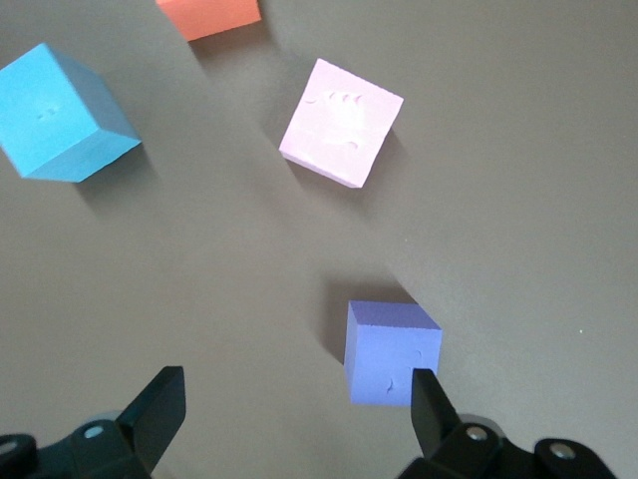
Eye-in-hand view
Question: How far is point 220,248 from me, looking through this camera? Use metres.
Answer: Somewhere near 0.314 m.

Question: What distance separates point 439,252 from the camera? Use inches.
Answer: 12.6 in from the camera.

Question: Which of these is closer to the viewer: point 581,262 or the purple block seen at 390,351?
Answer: The nearer one is the purple block seen at 390,351.

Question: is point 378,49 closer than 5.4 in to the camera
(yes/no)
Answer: no

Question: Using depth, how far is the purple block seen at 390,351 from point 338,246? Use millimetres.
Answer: That's roughly 94 mm.

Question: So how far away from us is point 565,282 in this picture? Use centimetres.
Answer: It's about 32.8 cm away.

